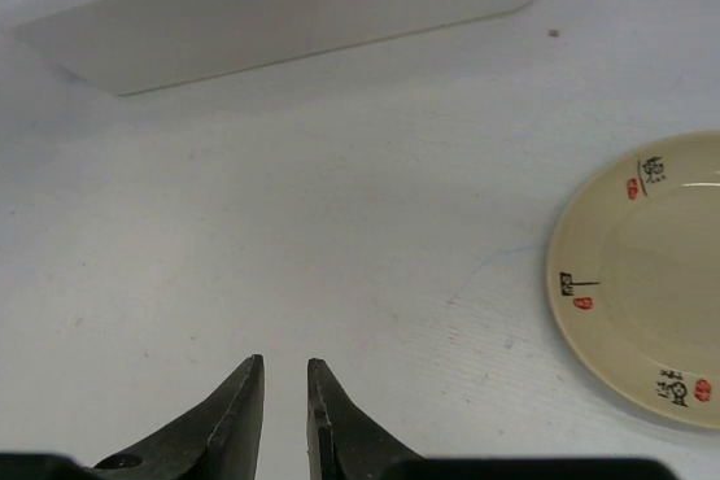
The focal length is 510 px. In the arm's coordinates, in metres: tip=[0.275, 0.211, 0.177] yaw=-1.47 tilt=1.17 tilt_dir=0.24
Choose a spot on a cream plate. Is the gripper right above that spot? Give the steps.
Cream plate: at (635, 248)
Going straight down, the gripper lands at: (379, 410)
Error right in the picture ≈ 0.141 m
Error up in the picture ≈ 0.082 m
Picture right, in the arm's axes = (cos(yaw), sin(yaw)) = (cos(-1.47), sin(-1.47)) = (0.101, -0.995)
Picture up, in the arm's axes = (-sin(yaw), cos(yaw)) = (0.995, 0.101)
Move = error right × picture right + error up × picture up = 0.141 × (0.101, -0.995) + 0.082 × (0.995, 0.101) = (0.096, -0.132) m
Target = tip + move = (0.275, 0.211) + (0.096, -0.132) = (0.371, 0.079) m
Distance to move = √(0.096² + (-0.132)²) = 0.163 m
Lined up (within 0.02 m)? 0.163 ≥ 0.02, so no
